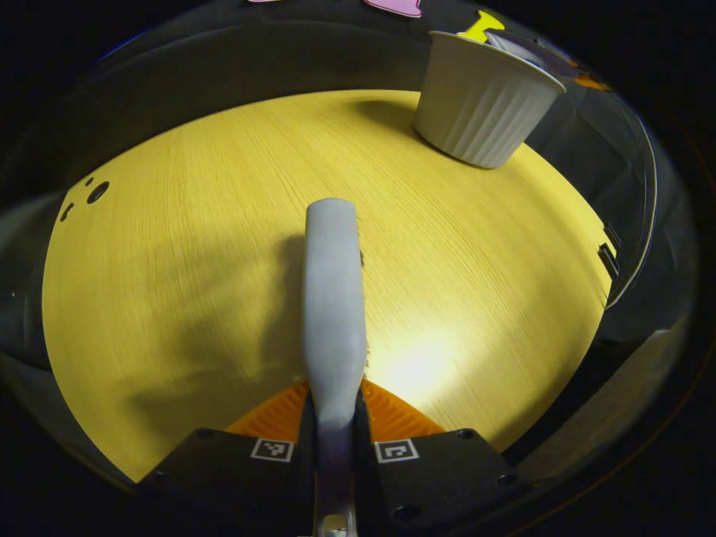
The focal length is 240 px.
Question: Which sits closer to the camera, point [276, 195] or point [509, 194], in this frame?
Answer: point [276, 195]

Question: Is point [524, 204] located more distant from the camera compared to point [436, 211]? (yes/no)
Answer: yes

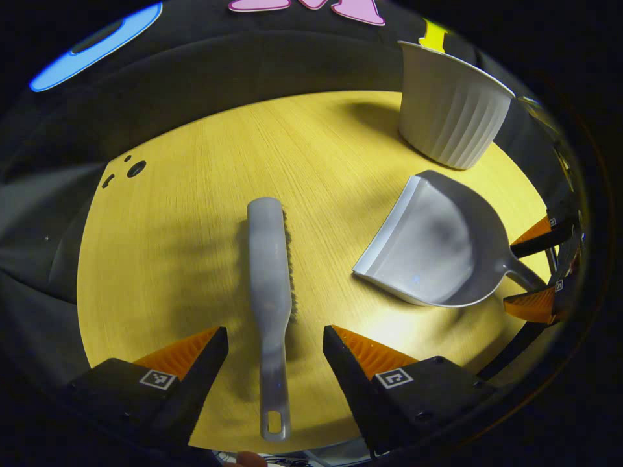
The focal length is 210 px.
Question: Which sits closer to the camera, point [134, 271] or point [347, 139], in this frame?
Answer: point [134, 271]

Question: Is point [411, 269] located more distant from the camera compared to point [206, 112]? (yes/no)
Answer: no

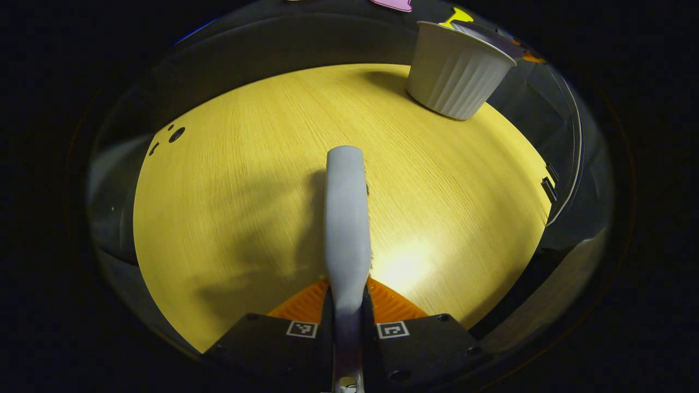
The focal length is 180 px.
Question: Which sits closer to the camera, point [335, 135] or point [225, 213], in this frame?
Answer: point [225, 213]

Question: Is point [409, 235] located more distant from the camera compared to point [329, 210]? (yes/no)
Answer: yes

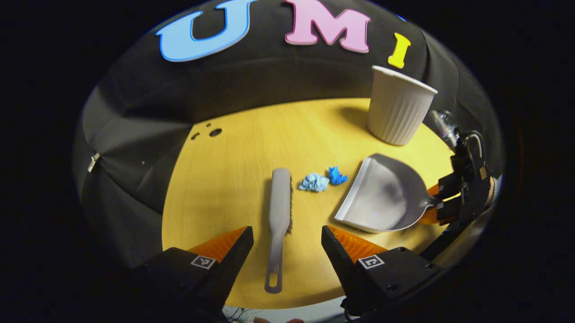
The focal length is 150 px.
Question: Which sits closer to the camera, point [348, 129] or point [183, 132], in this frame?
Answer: point [348, 129]

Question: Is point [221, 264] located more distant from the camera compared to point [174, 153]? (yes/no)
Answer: no

